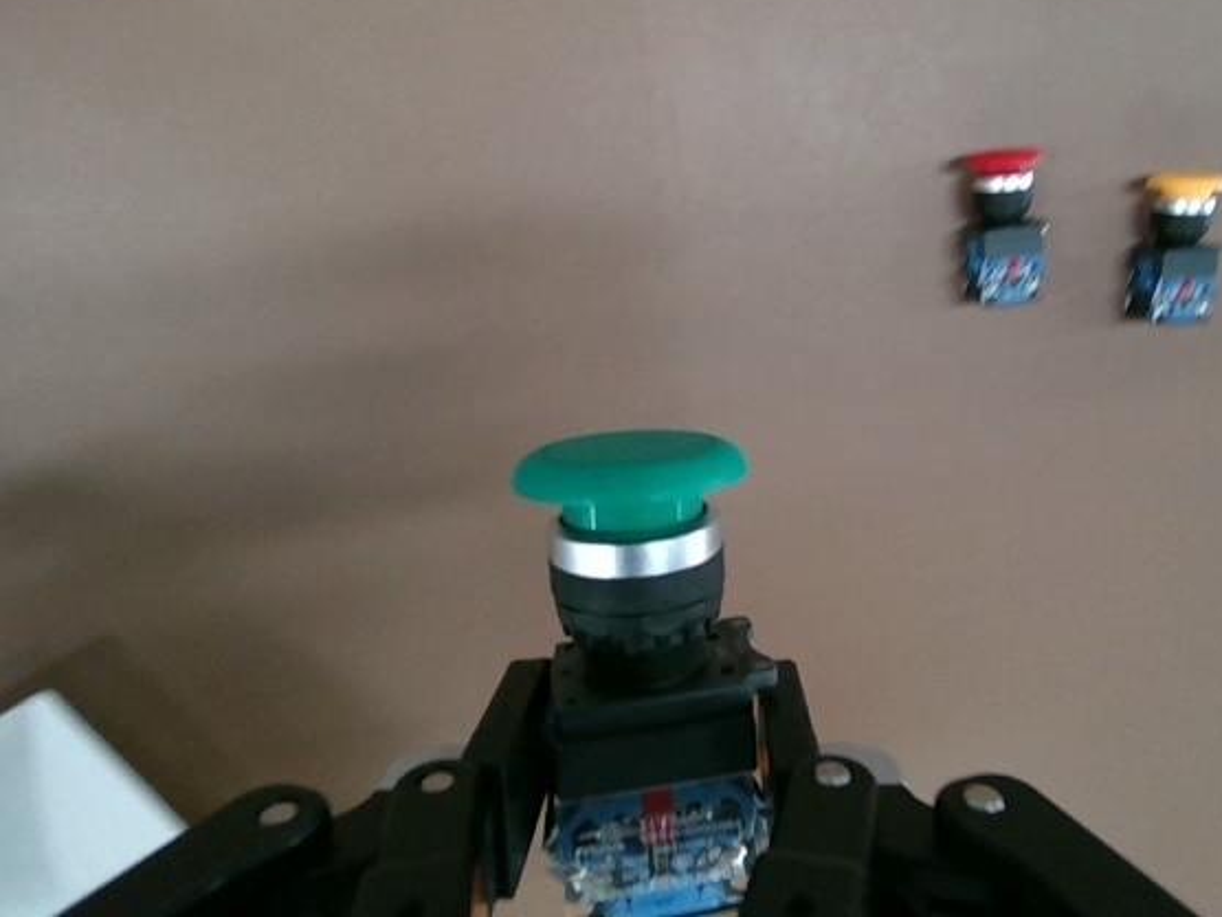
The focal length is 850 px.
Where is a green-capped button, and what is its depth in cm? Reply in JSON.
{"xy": [631, 482], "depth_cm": 13.1}
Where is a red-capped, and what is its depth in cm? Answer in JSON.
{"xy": [1007, 159], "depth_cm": 41.8}
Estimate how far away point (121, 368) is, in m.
0.432
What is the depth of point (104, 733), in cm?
48.1
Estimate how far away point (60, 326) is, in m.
0.423
